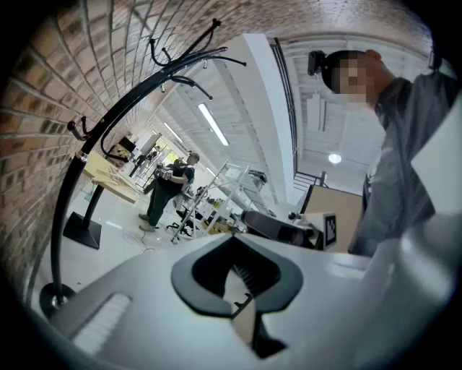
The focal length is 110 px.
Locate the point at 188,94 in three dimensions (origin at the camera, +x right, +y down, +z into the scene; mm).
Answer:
(-1187, -2313, 2311)

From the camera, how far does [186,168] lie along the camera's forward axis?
1896 millimetres

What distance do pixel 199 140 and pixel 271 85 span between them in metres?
3.761

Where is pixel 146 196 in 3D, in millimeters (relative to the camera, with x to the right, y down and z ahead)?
(-2602, 464, 2751)

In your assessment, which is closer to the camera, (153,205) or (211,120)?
(153,205)

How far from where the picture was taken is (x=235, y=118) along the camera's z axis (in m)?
2.320

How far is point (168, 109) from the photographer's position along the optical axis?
10.427ft

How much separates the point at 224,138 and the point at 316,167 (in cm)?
395.7

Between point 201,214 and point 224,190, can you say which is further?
point 224,190

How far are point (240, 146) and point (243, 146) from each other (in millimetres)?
107

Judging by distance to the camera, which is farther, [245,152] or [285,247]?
[245,152]

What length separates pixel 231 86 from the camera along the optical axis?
154.2cm

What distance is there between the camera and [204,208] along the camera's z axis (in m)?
1.813

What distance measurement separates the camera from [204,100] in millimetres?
2294

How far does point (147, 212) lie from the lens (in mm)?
1793

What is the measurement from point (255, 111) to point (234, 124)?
3.750ft

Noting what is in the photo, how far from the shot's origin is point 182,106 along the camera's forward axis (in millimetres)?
2854
